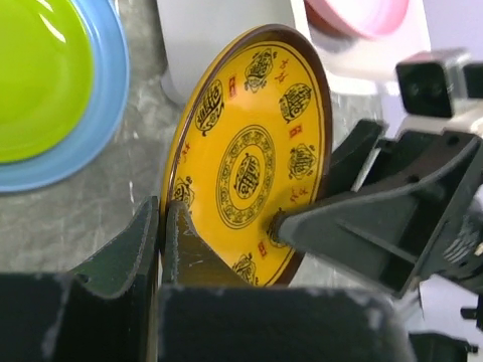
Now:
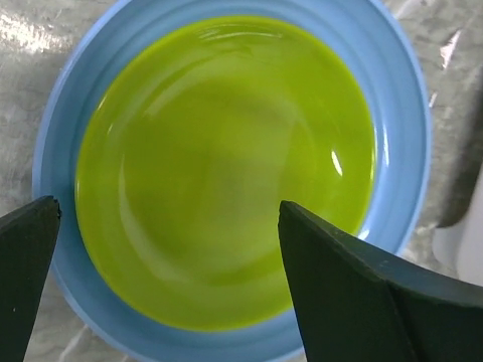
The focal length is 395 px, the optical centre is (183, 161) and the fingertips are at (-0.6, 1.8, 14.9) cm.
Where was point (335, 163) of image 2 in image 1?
[52, 30]
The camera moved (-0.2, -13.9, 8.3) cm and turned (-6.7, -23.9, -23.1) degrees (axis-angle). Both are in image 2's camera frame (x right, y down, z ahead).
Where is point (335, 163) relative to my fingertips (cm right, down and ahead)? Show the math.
In image 1: (52, 30)
Lens distortion: small
With the camera's turn undone = (52, 30) rotated by (6.7, 23.9, 23.1) degrees = (288, -29)
Disparity in y = -29 − 163 = -192 px
Pixels from centre = -29 − 161 = -190 px
Depth = (focal length × move down − pixels from centre × move ahead) / disparity = (395 × (-13.9) − (-190) × 8.3) / (-192) = (-5490.5 − (-1577)) / (-192) = -3913.5 / (-192) = 20.4 cm
Right of the camera = (x − centre x) × depth / focal length = (335 − 183) × 20.4 / 395 = 7.9 cm
Down from the camera = (y − centre y) × depth / focal length = (163 − 161) × 20.4 / 395 = 0.1 cm
From the fingertips = (right, down, depth) − fingertips = (7.9, 0.1, 20.4) − (-0.6, 1.8, 14.9) = (8.5, -1.7, 5.5) cm
Would closing now pinch that exact spot? no
